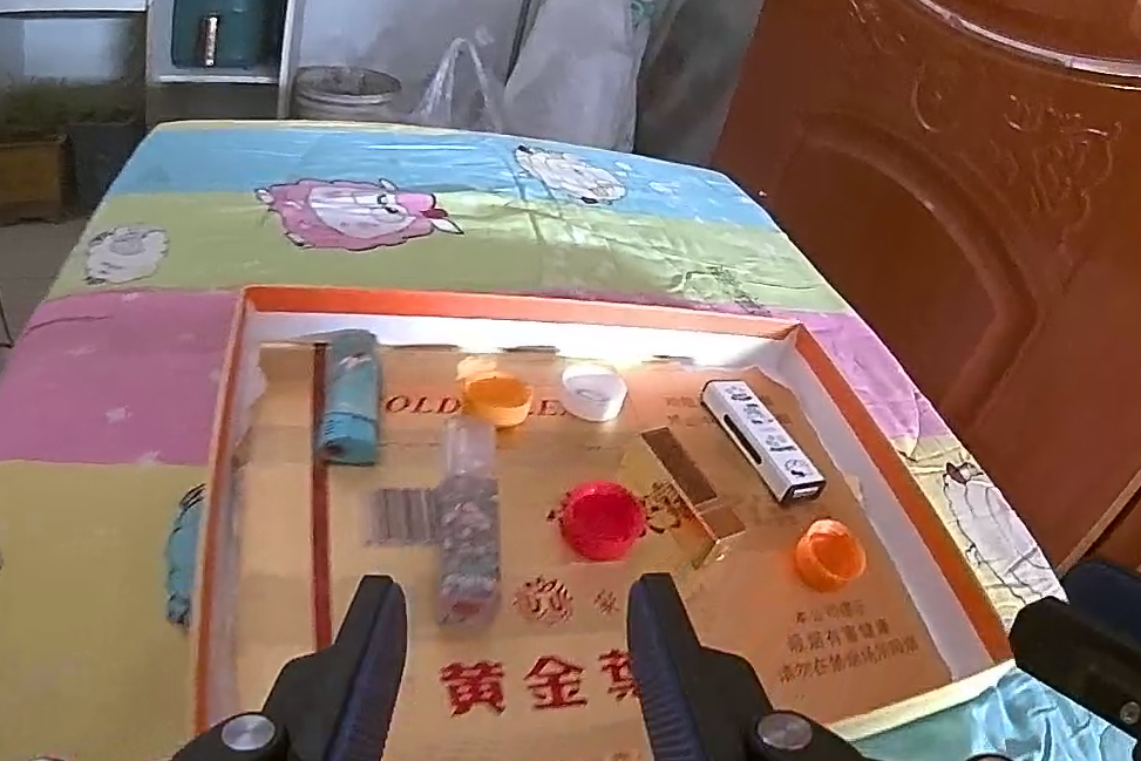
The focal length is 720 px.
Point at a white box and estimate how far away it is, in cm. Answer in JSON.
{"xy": [765, 440], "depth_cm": 32.6}
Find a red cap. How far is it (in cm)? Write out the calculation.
Location: (603, 518)
Opposite edges: (566, 493), (633, 547)
Size in pixels = √((633 - 566)² + (547 - 493)²) = 86 px
Real size ≈ 3.2 cm
Distance = focal length × real size / size in pixels = 720 × 3.2 / 86 = 26.8 cm
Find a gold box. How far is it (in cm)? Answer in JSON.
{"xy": [688, 498], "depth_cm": 27.4}
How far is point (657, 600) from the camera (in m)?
0.108
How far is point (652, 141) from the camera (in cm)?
159.7
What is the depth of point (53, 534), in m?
0.220
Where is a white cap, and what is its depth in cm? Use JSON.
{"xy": [595, 391], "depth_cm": 33.1}
